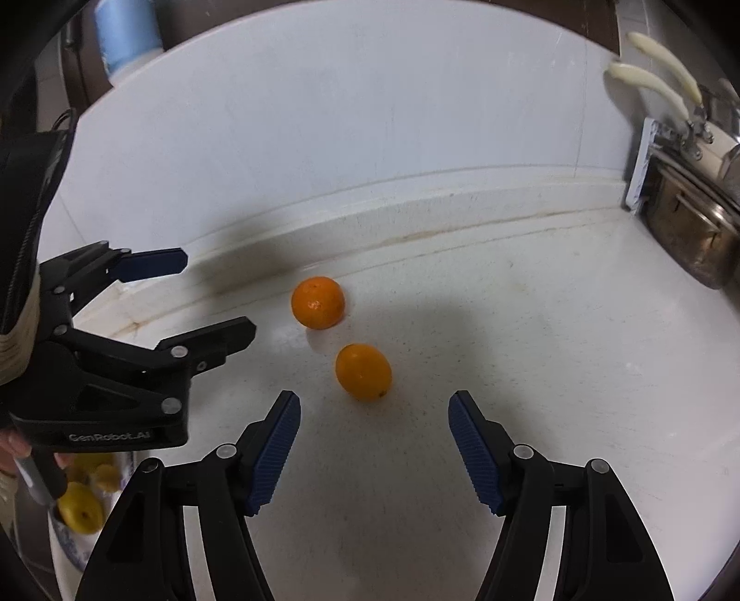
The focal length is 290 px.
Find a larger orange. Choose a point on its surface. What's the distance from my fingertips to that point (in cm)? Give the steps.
Where the fingertips would meet: pixel (376, 396), depth ≈ 12.9 cm
Larger orange: pixel (317, 301), depth ≈ 20.0 cm
Forward = object depth - fingertip depth = 20.0 - 12.9 = 7.1 cm
Right of the fingertips ≈ -4.1 cm
Down from the fingertips ≈ -4.8 cm
Total distance = sqrt(forward^2 + right^2 + down^2) = sqrt(7.1^2 + (-4.1)^2 + (-4.8)^2) = 9.5 cm
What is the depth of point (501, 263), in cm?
24.3
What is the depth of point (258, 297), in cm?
25.5
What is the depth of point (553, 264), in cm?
23.5
